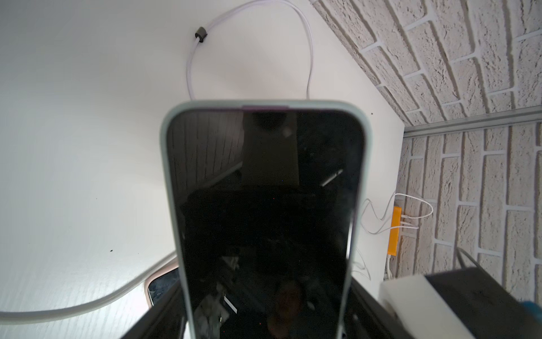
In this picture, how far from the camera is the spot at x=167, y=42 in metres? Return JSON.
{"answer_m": 0.240}
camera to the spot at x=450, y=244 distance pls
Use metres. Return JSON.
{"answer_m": 0.558}
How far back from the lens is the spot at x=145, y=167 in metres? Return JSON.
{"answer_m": 0.229}
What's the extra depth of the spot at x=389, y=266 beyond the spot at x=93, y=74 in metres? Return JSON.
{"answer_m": 0.441}
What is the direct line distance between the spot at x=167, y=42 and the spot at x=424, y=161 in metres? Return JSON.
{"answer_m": 0.801}
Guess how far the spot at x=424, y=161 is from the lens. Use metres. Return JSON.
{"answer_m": 0.658}
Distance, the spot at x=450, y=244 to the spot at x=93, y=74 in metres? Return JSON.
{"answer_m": 0.861}
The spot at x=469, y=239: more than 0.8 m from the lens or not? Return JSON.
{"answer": false}
